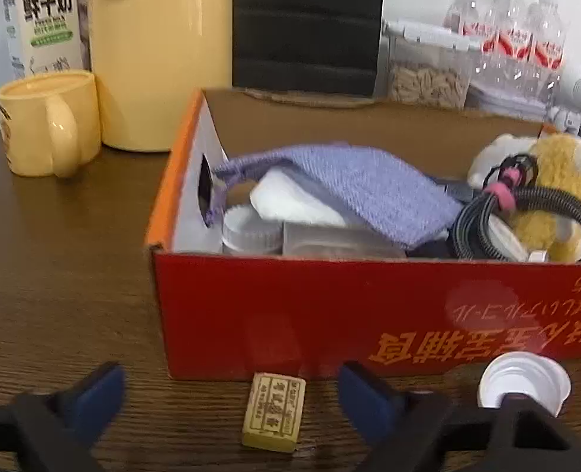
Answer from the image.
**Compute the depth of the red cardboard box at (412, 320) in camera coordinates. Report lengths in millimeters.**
170

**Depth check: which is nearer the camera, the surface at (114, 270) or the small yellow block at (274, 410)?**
small yellow block at (274, 410)

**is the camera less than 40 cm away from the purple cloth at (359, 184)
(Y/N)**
Y.

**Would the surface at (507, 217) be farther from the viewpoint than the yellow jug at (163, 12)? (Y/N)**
N.

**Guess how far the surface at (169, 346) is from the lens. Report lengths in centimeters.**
16.8

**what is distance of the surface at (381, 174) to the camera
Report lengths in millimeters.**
241

